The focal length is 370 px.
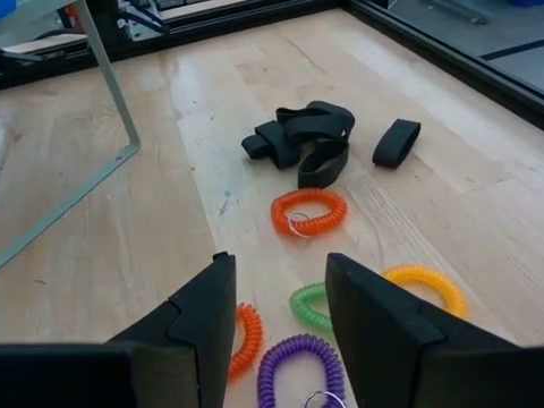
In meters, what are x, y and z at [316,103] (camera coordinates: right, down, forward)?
(0.041, -0.094, 0.347)

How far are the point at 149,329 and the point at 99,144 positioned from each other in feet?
1.201

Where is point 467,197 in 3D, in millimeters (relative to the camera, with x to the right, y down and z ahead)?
(146, -5, 286)

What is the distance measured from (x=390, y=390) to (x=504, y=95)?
0.378 meters

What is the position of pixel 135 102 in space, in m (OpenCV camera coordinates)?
(-0.167, -0.124, 0.434)

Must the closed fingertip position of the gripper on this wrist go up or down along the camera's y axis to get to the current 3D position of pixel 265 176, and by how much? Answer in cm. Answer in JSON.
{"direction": "up", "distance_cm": 4.4}

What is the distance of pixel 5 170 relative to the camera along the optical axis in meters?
0.356

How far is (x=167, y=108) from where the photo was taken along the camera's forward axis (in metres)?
0.417

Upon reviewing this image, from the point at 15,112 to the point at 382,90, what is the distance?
452 mm

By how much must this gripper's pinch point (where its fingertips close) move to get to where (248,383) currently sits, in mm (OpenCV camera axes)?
(-15, 79, 89)

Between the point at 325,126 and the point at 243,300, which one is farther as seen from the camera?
the point at 325,126

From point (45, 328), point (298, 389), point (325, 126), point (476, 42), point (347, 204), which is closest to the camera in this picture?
point (298, 389)

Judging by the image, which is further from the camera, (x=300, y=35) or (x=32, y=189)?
(x=300, y=35)

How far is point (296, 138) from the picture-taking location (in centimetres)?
31.5

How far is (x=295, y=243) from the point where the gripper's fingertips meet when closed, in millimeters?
158

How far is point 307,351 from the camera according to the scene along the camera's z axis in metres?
0.209

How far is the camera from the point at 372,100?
15.49 inches

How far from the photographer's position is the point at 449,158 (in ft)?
1.045

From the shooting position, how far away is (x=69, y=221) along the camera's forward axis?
0.296 meters

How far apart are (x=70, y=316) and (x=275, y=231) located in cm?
15.3

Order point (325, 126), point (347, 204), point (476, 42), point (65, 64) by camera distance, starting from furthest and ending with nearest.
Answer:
point (476, 42) > point (65, 64) > point (325, 126) > point (347, 204)

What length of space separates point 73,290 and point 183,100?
0.261 metres

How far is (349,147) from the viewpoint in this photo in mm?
340

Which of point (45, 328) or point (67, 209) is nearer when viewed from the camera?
point (45, 328)

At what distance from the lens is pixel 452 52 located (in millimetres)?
416

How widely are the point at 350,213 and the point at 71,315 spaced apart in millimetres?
210

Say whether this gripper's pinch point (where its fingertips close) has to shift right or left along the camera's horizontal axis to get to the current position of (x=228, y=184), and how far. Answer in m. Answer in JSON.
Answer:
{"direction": "left", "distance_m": 0.041}
